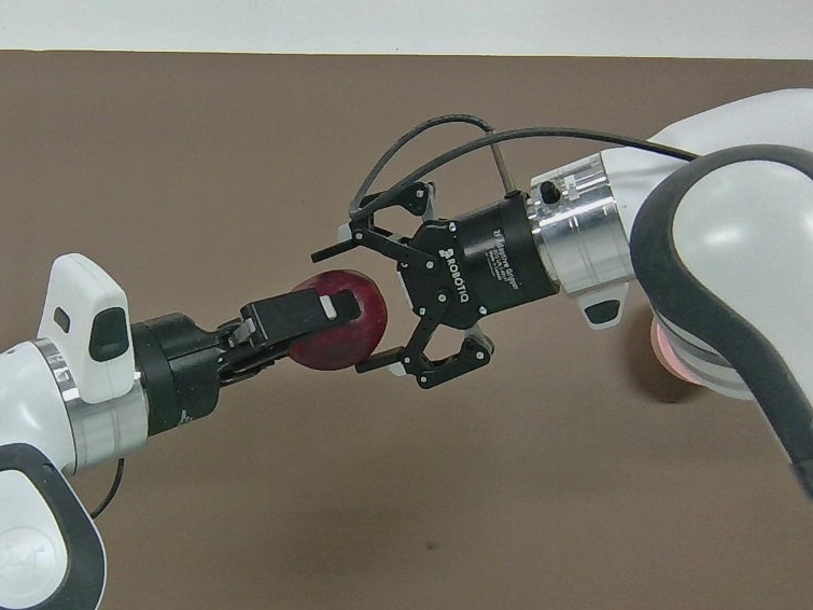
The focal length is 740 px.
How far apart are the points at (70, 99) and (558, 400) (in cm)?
70.4
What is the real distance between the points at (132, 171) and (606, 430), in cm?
64.8
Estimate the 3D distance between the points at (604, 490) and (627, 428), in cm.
7.9
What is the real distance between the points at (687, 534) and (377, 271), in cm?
47.2
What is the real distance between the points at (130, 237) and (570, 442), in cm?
57.8
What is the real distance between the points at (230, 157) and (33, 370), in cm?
54.6
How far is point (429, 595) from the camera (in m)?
0.847
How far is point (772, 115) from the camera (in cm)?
42.5
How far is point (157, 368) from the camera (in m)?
0.467
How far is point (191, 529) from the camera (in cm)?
85.2
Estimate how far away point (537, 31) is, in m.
0.943
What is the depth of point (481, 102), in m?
0.928
